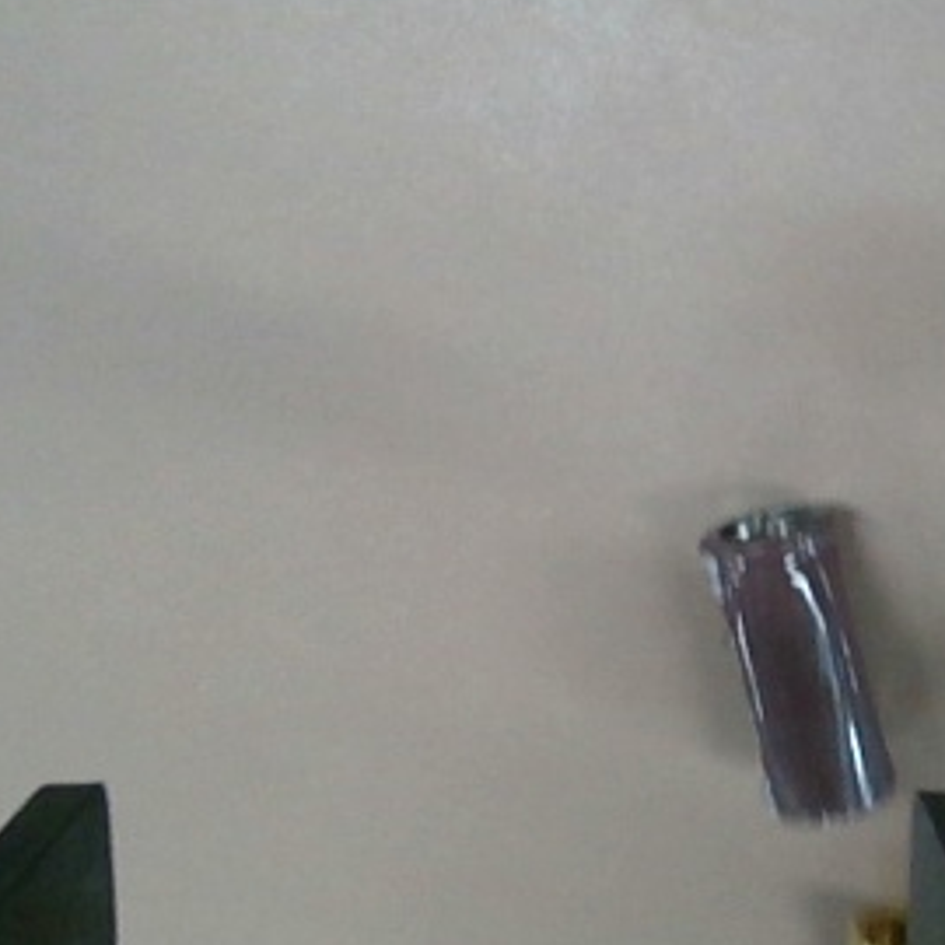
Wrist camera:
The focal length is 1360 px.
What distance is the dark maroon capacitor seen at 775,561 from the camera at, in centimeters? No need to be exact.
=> Estimated at 28 centimeters.
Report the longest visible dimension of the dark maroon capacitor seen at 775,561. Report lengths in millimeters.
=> 64 millimeters.
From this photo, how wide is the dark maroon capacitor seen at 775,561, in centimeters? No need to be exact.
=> 2 centimeters, roughly.
